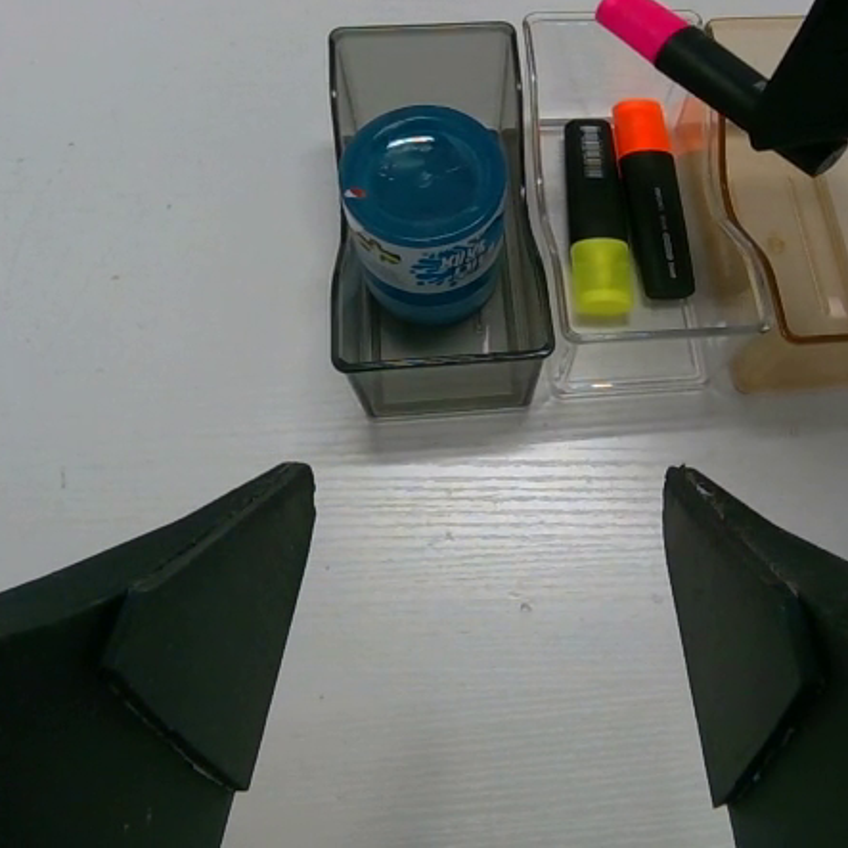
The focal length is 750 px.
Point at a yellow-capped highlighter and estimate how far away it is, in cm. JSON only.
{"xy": [600, 255], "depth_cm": 34.0}
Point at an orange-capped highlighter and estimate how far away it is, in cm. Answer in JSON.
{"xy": [644, 144], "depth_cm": 36.3}
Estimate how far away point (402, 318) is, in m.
0.336
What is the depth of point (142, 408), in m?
0.323
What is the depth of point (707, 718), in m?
0.115
